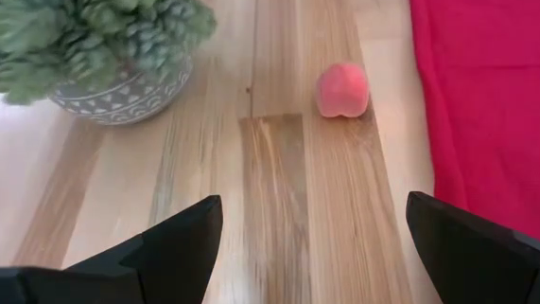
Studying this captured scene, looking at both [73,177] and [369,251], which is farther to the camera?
[73,177]

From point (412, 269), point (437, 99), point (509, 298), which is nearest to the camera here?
point (509, 298)

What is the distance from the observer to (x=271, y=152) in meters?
0.18

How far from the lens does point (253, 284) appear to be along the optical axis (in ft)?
0.47

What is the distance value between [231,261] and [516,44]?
0.22 m

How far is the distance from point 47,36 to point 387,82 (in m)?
0.17

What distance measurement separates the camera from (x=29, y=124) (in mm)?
223

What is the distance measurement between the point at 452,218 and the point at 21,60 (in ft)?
0.53

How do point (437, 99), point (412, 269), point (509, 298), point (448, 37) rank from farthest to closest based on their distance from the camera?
1. point (448, 37)
2. point (437, 99)
3. point (412, 269)
4. point (509, 298)

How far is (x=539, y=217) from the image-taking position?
0.442ft

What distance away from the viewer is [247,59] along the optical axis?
22.3 centimetres

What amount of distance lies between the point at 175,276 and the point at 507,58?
0.732 ft

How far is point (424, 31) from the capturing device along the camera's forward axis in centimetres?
20.7

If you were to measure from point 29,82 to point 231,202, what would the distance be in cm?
10.1

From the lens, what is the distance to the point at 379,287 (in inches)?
5.30

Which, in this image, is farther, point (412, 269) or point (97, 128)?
point (97, 128)

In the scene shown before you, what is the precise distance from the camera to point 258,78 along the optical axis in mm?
211

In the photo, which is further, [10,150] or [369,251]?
[10,150]

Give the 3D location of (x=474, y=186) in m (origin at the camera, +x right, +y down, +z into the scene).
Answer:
(0.102, 0.017, 0.147)

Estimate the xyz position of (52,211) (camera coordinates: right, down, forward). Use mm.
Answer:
(-126, 35, 183)

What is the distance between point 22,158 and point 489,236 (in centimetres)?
25.5

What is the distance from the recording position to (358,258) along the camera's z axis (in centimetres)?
14.2

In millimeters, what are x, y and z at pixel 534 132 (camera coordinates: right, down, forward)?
(143, -11, 157)
